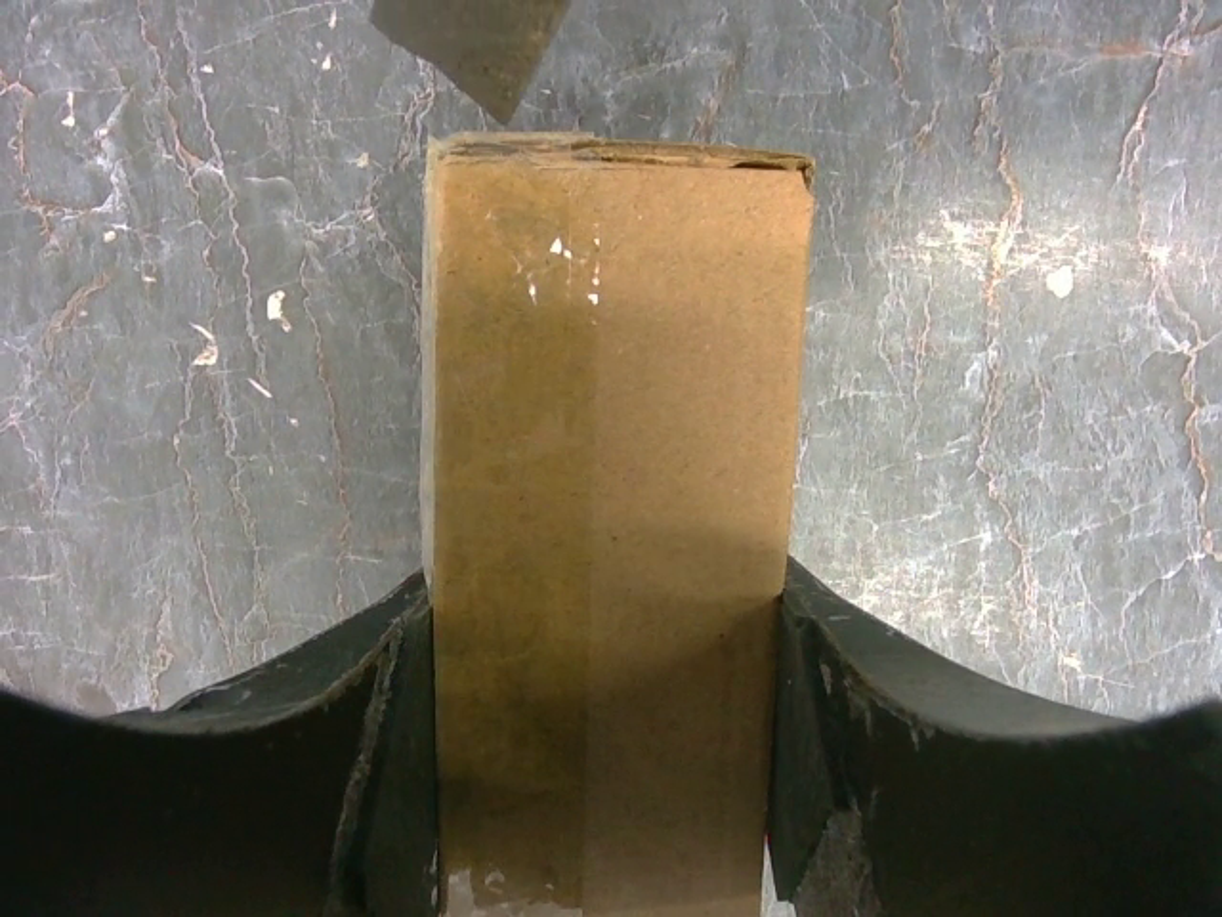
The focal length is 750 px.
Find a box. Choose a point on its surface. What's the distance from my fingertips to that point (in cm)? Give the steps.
Where the fingertips would meet: at (610, 558), depth ≈ 14.9 cm
Box: at (617, 285), depth ≈ 9.7 cm
Ahead = object depth - fingertip depth = 9.7 - 14.9 = -5.2 cm
Right of the fingertips ≈ 0.2 cm
Down from the fingertips ≈ -4.2 cm
Total distance = √(ahead² + right² + down²) = √((-5.2)² + 0.2² + (-4.2)²) = 6.7 cm
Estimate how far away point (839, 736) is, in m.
0.084
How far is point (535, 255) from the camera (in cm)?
9.6
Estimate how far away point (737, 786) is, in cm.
11.0
